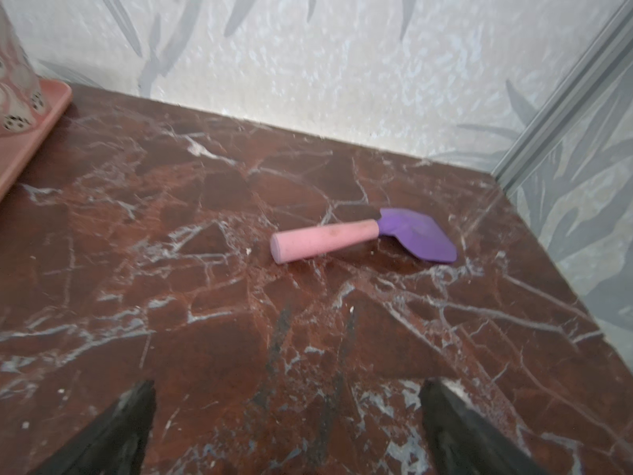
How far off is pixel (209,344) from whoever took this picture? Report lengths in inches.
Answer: 7.0 inches.
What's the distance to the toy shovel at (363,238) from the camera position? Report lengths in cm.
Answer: 25.9 centimetres.
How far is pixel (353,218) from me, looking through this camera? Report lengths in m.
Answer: 0.309 metres.
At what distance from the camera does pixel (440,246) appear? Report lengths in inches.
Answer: 11.5 inches.
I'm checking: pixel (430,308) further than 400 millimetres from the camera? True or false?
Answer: False.
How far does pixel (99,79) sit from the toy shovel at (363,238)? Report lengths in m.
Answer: 0.475 metres.
